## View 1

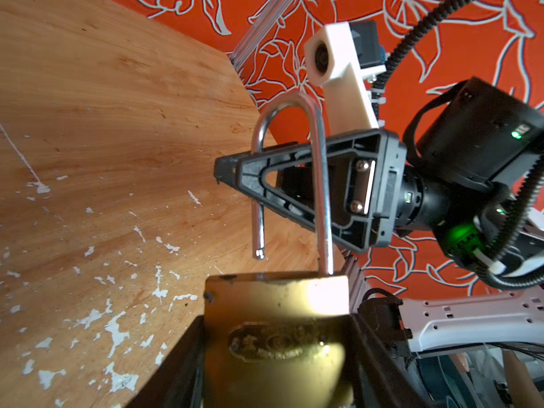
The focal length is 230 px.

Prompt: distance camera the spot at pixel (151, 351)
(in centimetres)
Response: Depth: 24.6cm.

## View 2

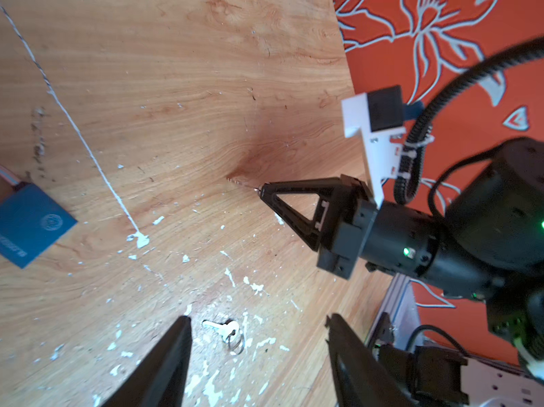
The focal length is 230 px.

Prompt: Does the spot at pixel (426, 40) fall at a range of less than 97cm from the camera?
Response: yes

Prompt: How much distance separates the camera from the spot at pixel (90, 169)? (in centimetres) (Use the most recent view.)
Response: Estimated at 16.8cm.

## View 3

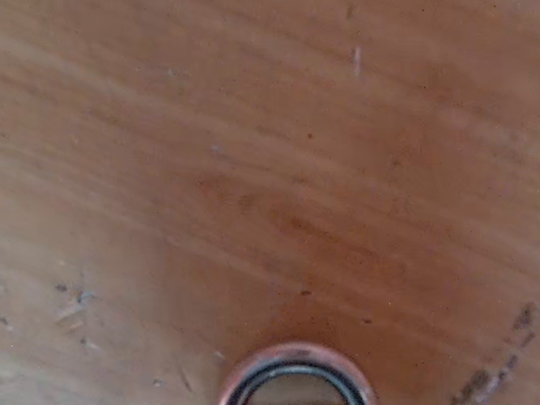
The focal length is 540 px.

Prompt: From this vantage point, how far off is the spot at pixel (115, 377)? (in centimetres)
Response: Its depth is about 10.4cm.

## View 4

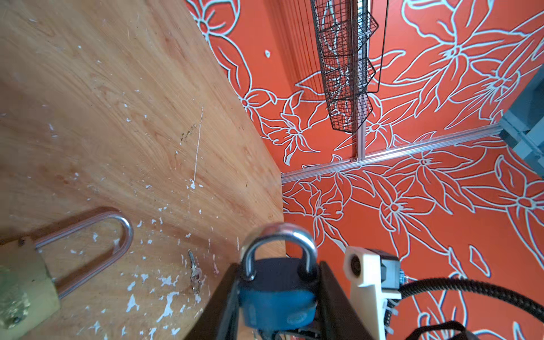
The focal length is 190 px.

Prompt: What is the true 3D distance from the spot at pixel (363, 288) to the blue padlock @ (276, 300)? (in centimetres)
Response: Approximately 15.7cm.

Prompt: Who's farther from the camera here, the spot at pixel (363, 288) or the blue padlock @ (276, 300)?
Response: The spot at pixel (363, 288), by depth.

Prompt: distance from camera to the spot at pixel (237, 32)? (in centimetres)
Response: I'd estimate 50.5cm.

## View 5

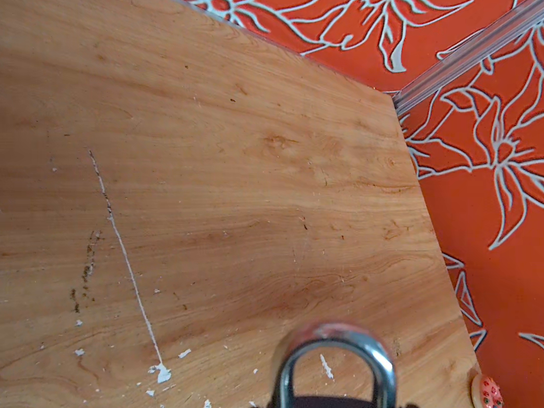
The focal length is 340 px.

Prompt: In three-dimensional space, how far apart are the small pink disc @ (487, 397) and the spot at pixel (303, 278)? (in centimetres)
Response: I'd say 39.8cm.

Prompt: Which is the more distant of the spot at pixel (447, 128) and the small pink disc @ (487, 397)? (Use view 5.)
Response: The spot at pixel (447, 128) is the more distant one.

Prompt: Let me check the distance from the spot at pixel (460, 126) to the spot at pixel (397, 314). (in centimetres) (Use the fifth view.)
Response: roughly 42.2cm

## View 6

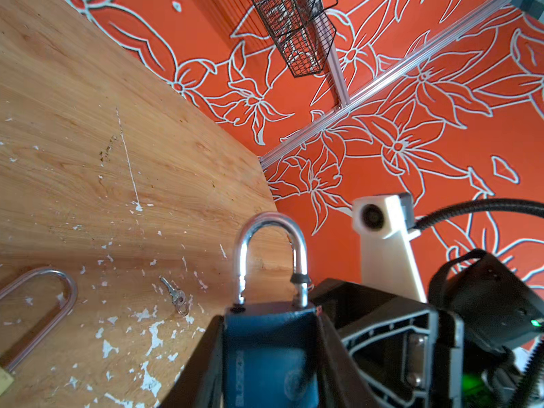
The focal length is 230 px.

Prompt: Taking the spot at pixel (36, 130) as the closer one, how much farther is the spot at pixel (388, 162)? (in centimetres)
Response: Around 52.6cm, I think.

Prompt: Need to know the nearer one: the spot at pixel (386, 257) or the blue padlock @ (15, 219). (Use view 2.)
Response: It's the blue padlock @ (15, 219).

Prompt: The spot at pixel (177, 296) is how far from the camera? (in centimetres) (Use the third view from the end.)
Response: Around 25.1cm.

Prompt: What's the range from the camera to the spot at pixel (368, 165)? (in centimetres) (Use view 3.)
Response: 9.9cm or so.

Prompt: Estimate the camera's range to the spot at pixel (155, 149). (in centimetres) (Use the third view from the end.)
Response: 26.8cm.

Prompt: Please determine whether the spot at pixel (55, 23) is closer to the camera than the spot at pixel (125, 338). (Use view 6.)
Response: no

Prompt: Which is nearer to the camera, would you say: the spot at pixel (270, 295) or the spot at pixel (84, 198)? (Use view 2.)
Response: The spot at pixel (84, 198), it seems.

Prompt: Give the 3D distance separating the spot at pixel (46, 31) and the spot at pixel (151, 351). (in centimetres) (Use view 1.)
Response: Best guess: 42.0cm.

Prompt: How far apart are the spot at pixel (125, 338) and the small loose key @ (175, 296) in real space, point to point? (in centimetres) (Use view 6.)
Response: I get 7.6cm.

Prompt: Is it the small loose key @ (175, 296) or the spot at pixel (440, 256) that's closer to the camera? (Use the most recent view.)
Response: The small loose key @ (175, 296) is nearer.

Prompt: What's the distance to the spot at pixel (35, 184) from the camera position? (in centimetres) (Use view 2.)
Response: It's 14.5cm away.

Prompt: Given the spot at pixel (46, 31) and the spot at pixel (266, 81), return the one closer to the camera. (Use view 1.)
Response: Pretty sure it's the spot at pixel (46, 31).

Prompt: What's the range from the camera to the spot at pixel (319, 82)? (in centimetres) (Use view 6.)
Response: 75.9cm from the camera.

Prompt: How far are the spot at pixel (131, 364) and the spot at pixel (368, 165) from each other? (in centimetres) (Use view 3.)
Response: The distance is about 5.7cm.

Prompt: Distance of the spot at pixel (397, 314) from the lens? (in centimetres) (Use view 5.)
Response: Roughly 46.9cm.

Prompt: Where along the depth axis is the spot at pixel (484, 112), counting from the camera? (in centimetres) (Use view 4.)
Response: Depth: 74.5cm.

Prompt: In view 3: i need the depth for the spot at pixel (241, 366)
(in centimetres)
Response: 10.0cm, roughly.

